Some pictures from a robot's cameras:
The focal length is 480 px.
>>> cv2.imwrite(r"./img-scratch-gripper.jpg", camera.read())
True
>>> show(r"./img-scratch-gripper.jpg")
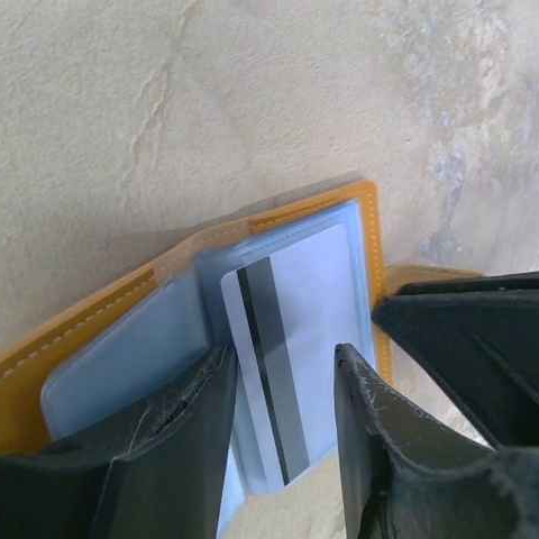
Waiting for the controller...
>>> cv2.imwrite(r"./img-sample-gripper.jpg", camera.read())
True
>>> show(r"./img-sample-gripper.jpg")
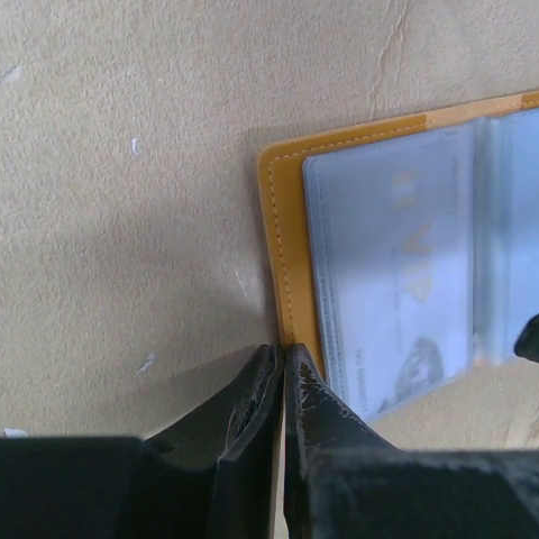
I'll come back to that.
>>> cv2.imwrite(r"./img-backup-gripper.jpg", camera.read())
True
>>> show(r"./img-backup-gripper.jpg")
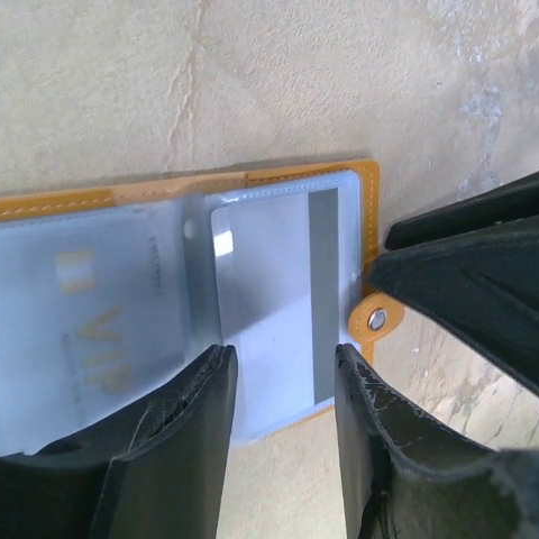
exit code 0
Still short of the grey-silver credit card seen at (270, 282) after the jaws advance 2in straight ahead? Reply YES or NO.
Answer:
NO.
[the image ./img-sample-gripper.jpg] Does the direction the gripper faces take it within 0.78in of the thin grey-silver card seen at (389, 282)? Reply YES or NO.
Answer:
NO.
